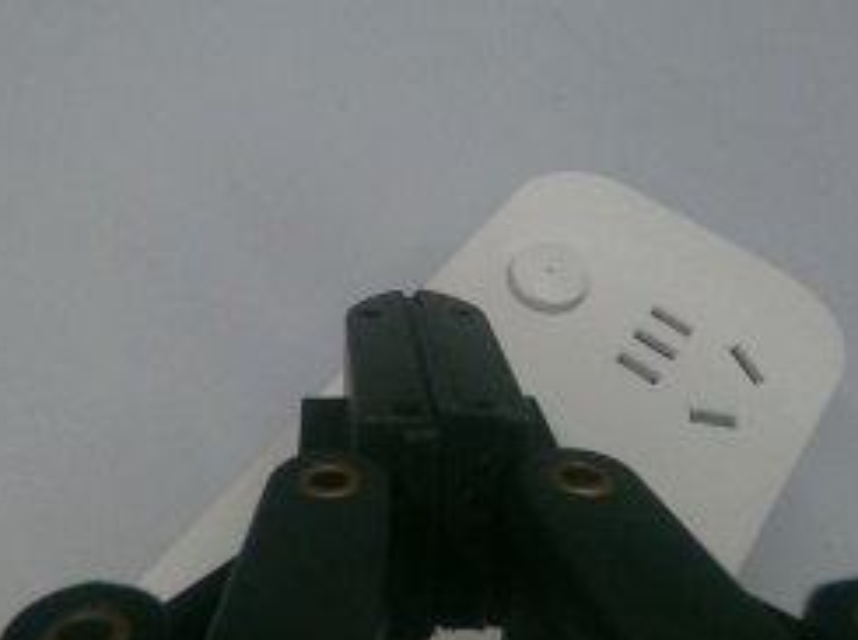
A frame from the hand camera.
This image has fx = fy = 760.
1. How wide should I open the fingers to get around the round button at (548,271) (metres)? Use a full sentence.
The real width of the round button at (548,271) is roughly 0.014 metres.
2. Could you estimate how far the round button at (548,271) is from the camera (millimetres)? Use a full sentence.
From the lens, the round button at (548,271) is about 136 millimetres away.
